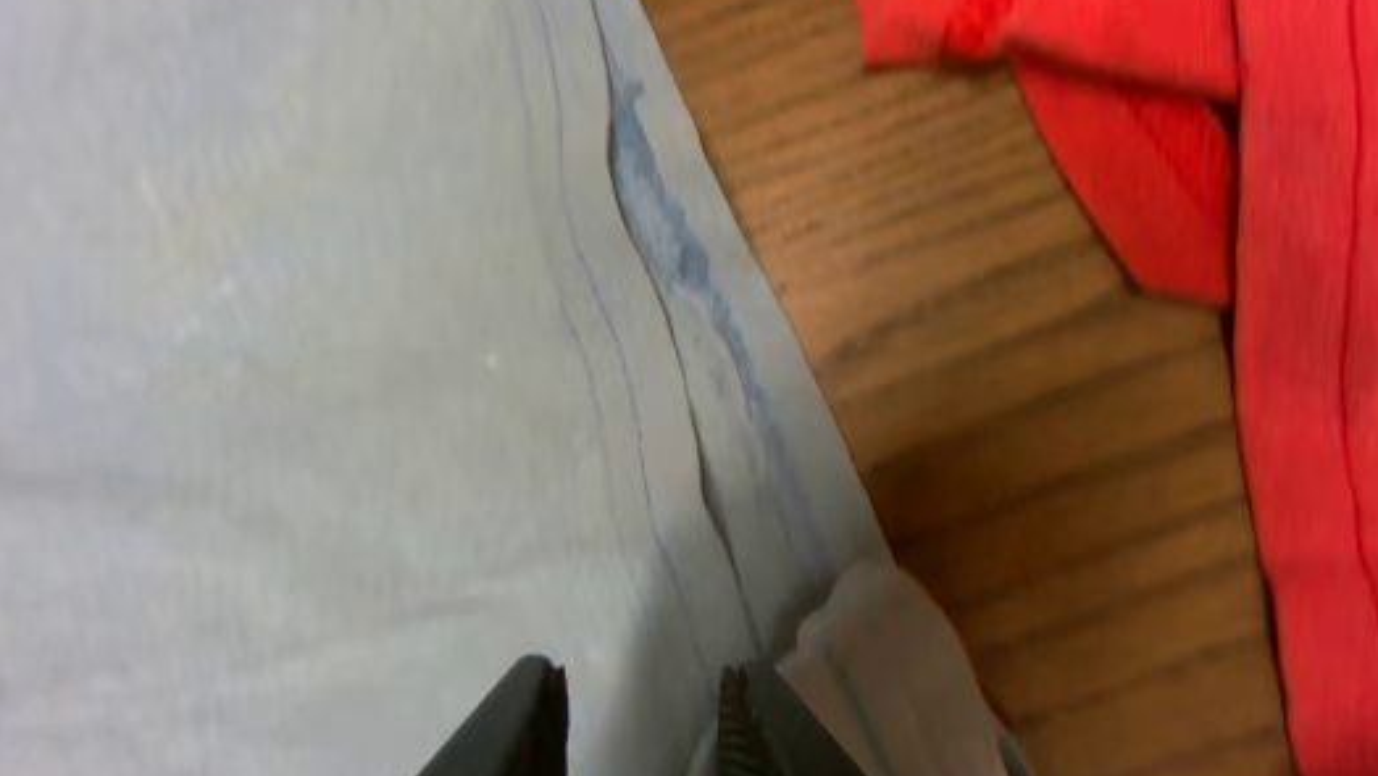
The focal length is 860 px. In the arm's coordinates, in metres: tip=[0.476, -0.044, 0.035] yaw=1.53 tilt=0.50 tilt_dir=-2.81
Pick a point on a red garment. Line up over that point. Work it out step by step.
Red garment: pixel (1345, 48)
Going straight down, the gripper lands at: (689, 620)
Gap right in the picture ≈ 0.086 m
Gap up in the picture ≈ 0.080 m
Picture right, in the arm's axes = (cos(yaw), sin(yaw)) = (cos(1.53), sin(1.53)) = (0.041, 0.999)
Picture up, in the arm's axes = (-sin(yaw), cos(yaw)) = (-0.999, 0.041)
Move = gap right × picture right + gap up × picture up = 0.086 × (0.041, 0.999) + 0.080 × (-0.999, 0.041) = (-0.076, 0.089) m
Goal = tip + move = (0.476, -0.044) + (-0.076, 0.089) = (0.400, 0.045) m
Distance to move = √((-0.076)² + 0.089²) = 0.117 m
Already lined up (within 0.02 m)? 0.117 ≥ 0.02, so no
